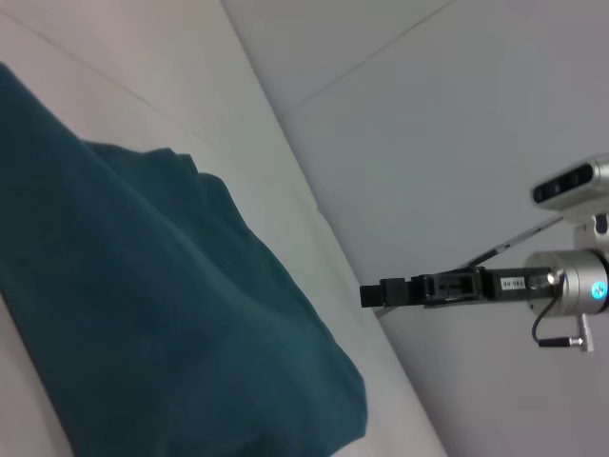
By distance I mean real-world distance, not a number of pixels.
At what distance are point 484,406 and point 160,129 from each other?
0.582 meters

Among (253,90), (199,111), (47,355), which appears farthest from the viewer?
(253,90)

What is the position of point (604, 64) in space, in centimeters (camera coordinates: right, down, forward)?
(41.9, -23.0, 80.0)

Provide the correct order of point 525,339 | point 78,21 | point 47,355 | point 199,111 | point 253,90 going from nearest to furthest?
1. point 47,355
2. point 78,21
3. point 199,111
4. point 525,339
5. point 253,90

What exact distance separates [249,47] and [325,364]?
2.311 feet

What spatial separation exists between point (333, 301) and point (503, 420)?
0.991 feet

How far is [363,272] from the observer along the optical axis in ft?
2.953

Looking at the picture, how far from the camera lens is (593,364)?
0.757m

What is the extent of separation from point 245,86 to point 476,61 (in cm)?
35.3

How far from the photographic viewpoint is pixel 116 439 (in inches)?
10.44

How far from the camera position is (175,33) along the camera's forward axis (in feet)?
2.359

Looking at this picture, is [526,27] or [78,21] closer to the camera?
[78,21]

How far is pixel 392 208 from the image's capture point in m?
0.896

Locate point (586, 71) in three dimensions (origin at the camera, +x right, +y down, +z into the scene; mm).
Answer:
(400, -223, 813)

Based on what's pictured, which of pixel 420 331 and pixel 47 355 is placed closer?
pixel 47 355

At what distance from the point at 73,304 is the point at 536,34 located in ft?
2.627

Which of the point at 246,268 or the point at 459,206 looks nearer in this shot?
the point at 246,268

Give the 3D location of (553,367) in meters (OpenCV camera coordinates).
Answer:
(0.339, 0.181, 0.777)

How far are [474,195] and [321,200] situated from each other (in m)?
0.239

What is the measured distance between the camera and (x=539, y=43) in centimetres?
85.3

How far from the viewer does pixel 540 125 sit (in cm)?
82.7

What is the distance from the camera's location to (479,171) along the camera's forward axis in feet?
2.788

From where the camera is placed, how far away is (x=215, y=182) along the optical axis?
0.537 m
